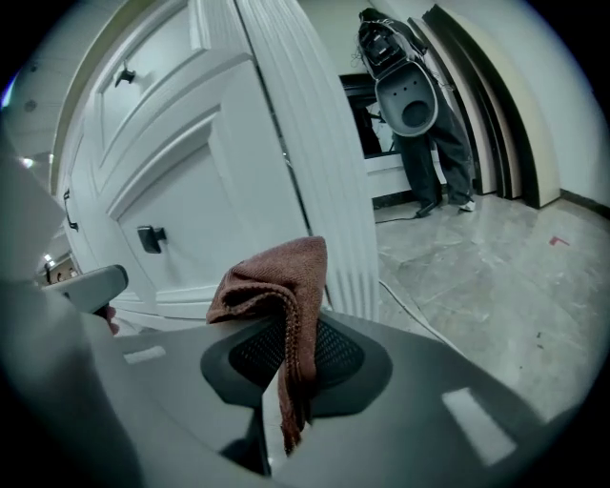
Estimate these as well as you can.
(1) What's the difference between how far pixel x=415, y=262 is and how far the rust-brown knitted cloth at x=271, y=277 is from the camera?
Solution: 34.5 centimeters.
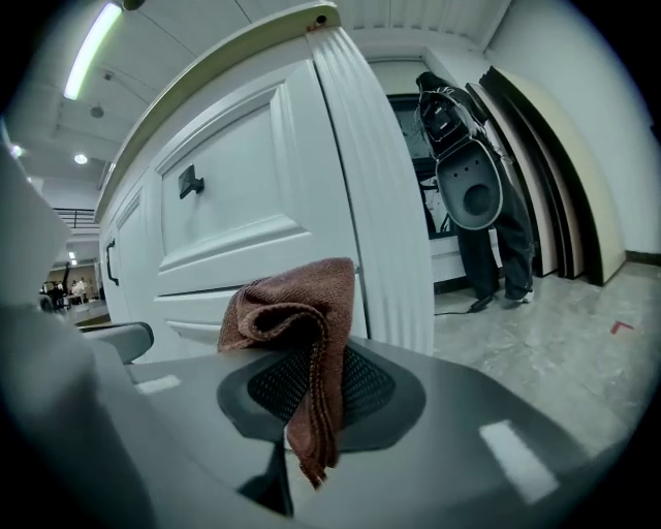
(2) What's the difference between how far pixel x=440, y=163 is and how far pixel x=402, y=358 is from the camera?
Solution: 62.9 centimeters.
